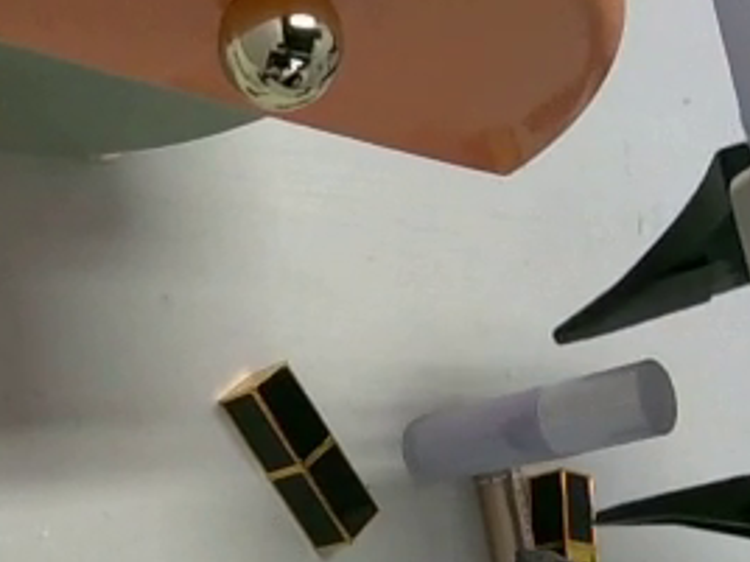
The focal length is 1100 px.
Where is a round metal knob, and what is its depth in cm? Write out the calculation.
Location: (278, 32)
Endpoints: (222, 46), (340, 46)
Size in the image = 340 - 222 = 118 px
Real size: about 2.1 cm
Depth = focal length * real size / size in the image = 1100 * 2.1 / 118 = 19.6 cm
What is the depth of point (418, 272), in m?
0.524
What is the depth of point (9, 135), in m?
0.355
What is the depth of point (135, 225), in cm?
42.8
